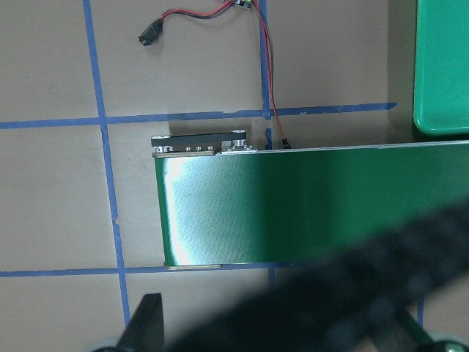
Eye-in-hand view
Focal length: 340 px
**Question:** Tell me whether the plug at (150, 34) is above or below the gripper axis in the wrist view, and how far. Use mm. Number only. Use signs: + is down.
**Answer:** -213

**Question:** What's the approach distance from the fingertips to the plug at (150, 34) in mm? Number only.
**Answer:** 317

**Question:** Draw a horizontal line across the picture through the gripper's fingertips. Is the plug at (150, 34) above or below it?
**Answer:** above

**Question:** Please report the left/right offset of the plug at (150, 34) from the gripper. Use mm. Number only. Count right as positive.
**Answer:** -129

